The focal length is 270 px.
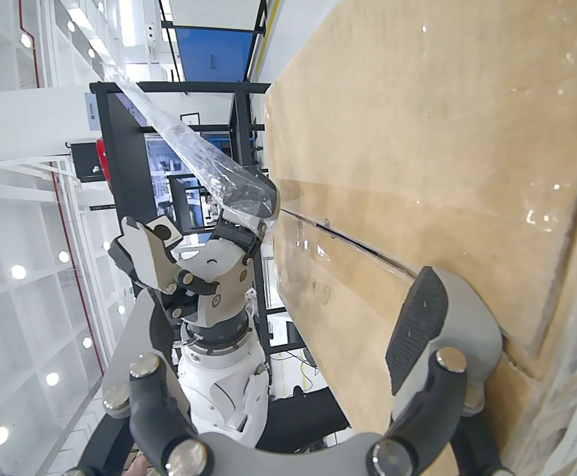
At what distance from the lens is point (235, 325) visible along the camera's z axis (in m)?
0.260

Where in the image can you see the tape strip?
(190, 138)

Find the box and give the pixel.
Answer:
(431, 103)

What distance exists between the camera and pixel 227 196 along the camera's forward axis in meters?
0.253

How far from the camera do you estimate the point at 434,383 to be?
0.064m

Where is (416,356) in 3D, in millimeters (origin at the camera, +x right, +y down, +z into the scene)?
(38, 36, 77)

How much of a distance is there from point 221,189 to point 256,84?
24.42 inches

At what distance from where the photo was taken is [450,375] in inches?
2.52

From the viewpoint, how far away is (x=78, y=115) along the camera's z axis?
11.384 ft

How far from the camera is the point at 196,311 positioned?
22.0 centimetres

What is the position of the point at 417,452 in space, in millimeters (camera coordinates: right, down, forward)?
(27, 46, 53)

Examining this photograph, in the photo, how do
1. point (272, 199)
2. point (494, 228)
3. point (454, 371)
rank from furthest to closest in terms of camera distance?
point (272, 199) > point (494, 228) > point (454, 371)

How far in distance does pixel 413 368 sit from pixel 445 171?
0.069 meters

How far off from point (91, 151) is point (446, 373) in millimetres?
4595

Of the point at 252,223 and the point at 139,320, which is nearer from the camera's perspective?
the point at 139,320

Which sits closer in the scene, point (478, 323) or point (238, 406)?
point (478, 323)

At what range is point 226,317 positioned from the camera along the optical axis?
0.807ft

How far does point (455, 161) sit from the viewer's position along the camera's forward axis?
93 millimetres

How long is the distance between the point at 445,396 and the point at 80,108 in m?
4.565
